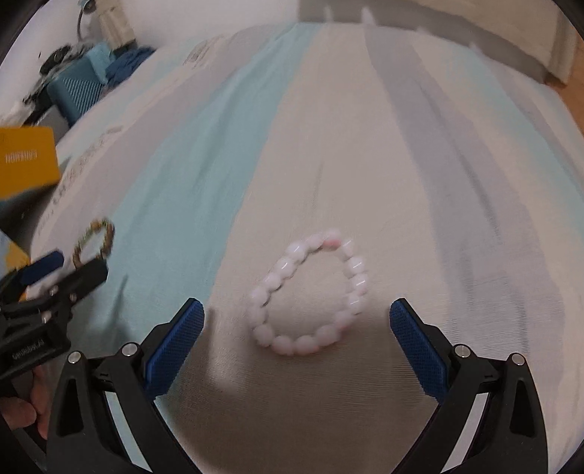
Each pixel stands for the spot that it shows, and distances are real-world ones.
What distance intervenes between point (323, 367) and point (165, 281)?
0.11 m

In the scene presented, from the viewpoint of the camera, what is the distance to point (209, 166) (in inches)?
7.98

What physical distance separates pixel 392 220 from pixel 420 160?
8.8 cm

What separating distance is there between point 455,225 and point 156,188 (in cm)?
26.3

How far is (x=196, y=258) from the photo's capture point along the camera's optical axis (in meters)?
0.15

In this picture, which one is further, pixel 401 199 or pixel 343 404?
pixel 401 199

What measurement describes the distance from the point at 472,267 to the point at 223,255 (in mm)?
171

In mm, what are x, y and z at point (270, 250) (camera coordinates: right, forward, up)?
(-14, 147, -8)

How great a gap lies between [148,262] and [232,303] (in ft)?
0.25

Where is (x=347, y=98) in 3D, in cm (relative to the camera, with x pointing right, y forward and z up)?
(7.3, 26.6, 18.8)

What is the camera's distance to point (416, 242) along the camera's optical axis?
0.14 metres

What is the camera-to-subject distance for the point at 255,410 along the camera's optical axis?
94mm

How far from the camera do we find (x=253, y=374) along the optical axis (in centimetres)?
10.5

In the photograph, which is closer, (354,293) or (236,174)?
(354,293)

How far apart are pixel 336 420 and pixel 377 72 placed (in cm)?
48.6

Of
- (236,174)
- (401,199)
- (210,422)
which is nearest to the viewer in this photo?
(210,422)

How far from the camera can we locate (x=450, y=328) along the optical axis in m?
0.10

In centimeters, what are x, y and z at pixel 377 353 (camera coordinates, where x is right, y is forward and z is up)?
(4.5, 10.5, -6.1)

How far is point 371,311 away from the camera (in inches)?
4.66

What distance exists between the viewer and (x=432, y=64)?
14.50 inches

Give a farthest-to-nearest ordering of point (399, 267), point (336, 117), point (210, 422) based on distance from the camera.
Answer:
1. point (336, 117)
2. point (399, 267)
3. point (210, 422)

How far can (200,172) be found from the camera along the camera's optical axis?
200 mm

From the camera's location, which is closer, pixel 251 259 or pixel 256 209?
pixel 251 259
